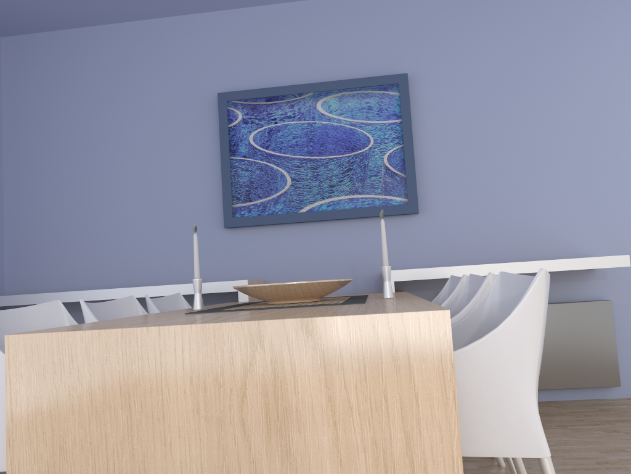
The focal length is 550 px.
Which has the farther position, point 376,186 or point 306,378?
point 376,186

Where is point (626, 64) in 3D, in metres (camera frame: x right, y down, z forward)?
(1.94, -1.07, 3.41)

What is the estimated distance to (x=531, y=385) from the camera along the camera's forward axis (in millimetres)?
1271

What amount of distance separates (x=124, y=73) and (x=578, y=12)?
3.02 m

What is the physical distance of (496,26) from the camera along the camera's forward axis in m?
3.52

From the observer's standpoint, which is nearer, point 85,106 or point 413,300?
point 413,300

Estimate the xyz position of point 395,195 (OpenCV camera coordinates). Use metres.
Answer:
(0.50, -0.26, 3.44)

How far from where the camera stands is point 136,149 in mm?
3741

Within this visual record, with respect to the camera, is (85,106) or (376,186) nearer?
(376,186)

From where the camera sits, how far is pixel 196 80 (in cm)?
373

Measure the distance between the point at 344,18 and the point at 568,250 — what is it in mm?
2076

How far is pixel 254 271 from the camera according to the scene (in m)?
3.58

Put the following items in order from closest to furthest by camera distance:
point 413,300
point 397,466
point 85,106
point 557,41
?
point 397,466
point 413,300
point 557,41
point 85,106

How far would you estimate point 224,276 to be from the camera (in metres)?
3.60

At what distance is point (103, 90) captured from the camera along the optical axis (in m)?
3.80

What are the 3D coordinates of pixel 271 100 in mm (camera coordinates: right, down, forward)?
(-289, -892, 3587)

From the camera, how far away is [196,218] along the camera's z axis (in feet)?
12.0

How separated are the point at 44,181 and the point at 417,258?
261 centimetres

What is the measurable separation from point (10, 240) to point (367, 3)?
115 inches

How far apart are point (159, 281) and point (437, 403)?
2.83 m

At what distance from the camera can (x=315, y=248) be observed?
3544 mm

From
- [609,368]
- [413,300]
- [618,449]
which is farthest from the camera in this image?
[609,368]

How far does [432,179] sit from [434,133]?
301mm
